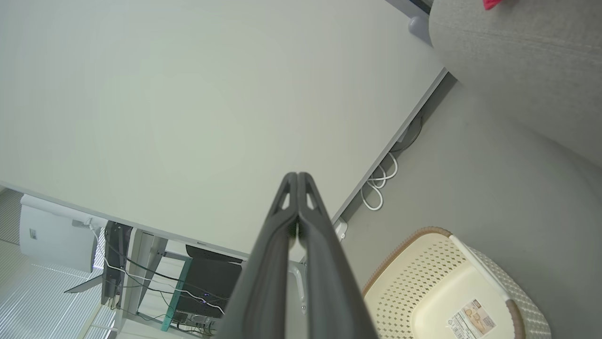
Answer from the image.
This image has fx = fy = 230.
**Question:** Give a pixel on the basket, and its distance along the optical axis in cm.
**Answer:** [452, 288], 47.9 centimetres

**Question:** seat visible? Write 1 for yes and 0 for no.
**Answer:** 1

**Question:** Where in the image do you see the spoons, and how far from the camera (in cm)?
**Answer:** Can't see any spoons.

